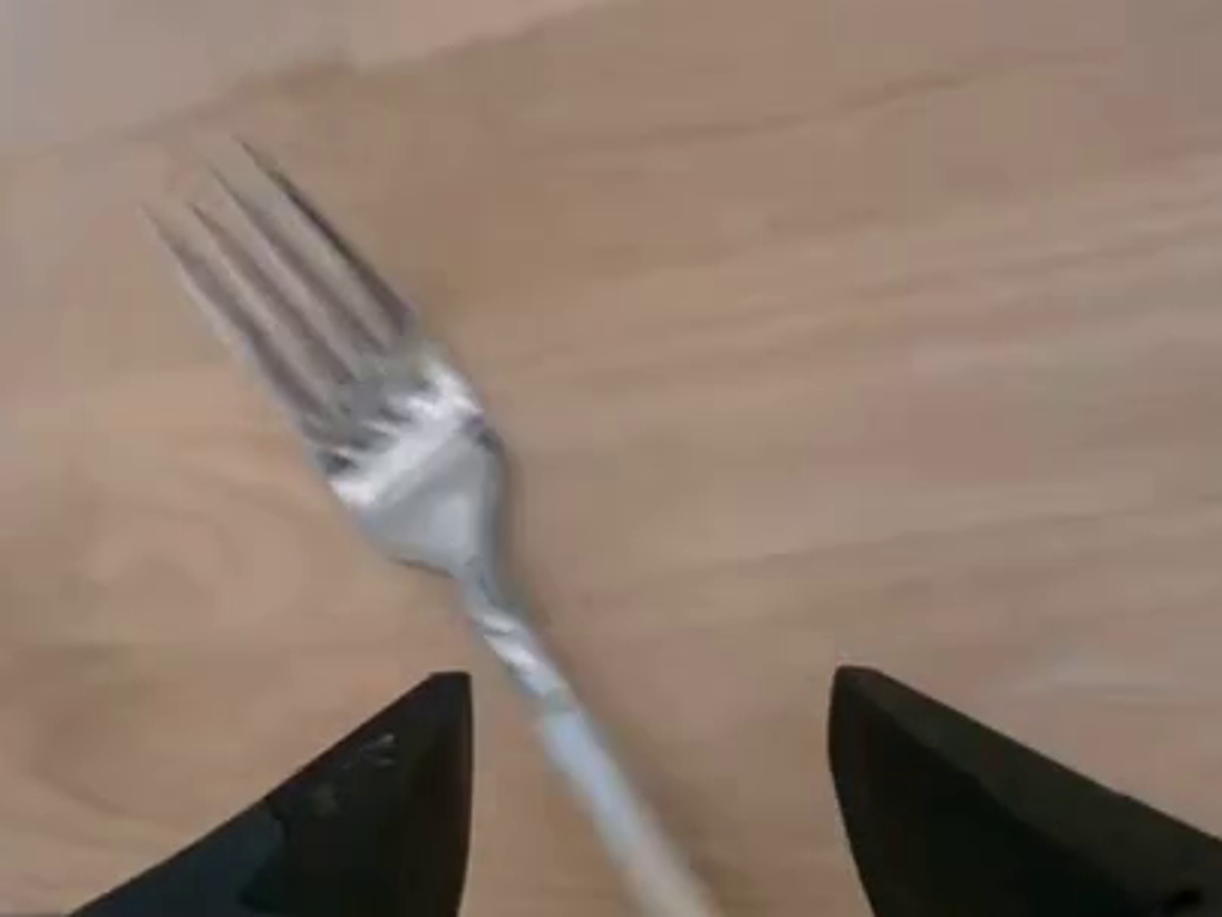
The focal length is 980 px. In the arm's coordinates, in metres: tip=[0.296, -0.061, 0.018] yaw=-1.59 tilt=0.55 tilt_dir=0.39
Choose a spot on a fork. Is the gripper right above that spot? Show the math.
Fork: at (455, 573)
Where the gripper would land: (681, 716)
Offset right in the image ≈ -0.035 m
Offset up in the image ≈ 0.022 m
Image right, in the arm's axes = (cos(yaw), sin(yaw)) = (cos(-1.59), sin(-1.59)) = (-0.019, -1.000)
Image up, in the arm's axes = (-sin(yaw), cos(yaw)) = (1.000, -0.019)
Move = offset right · image right + offset up · image up = -0.035 · (-0.019, -1.000) + 0.022 · (1.000, -0.019) = (0.023, 0.035) m
New position = tip + move = (0.296, -0.061) + (0.023, 0.035) = (0.319, -0.026) m
Length of the move = √(0.023² + 0.035²) = 0.042 m
Lined up (within 0.02 m)? 0.042 ≥ 0.02, so no
